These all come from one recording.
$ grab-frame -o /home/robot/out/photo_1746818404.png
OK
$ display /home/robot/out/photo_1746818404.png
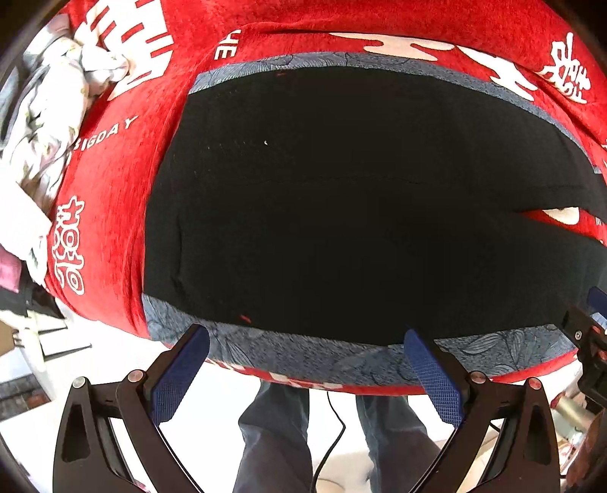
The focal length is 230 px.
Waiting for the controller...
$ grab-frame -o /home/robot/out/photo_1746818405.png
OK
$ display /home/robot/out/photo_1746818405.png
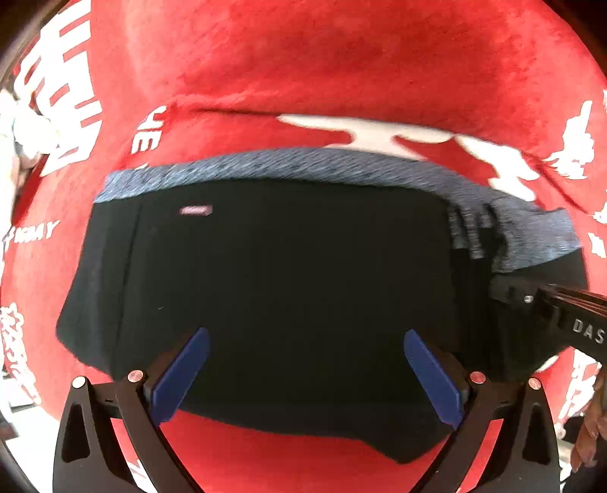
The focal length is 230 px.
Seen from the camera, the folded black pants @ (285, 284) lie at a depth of 165 mm.
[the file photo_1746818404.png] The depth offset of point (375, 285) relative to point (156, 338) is -46 mm.
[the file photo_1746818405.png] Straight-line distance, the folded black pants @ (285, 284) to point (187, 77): 287 mm.
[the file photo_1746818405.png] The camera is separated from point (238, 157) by 180 mm.
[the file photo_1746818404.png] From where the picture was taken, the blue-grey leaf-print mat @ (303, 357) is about 184 mm away.
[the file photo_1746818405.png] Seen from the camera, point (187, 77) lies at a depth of 205 mm.
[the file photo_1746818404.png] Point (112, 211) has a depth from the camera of 246 mm.
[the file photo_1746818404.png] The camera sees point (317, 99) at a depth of 188 mm.
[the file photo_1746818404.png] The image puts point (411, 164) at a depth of 171 mm.
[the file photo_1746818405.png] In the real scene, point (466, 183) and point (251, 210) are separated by 201 mm, point to point.
